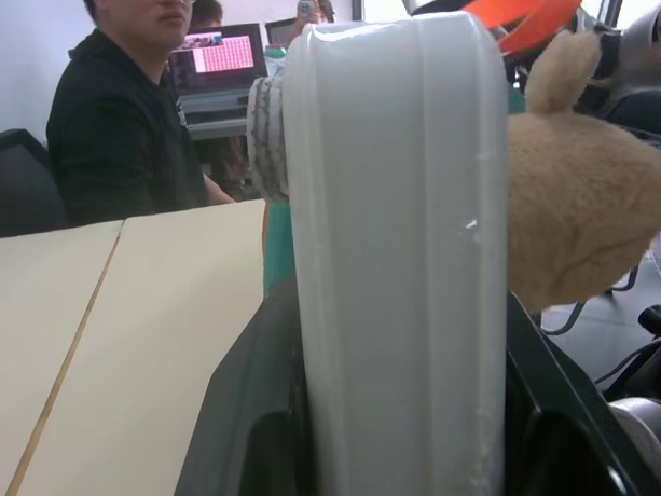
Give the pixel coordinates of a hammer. The camera can't see the hammer from here.
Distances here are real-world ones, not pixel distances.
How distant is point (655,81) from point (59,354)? ~0.580 m
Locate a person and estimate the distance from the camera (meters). (123,120), 0.788 m
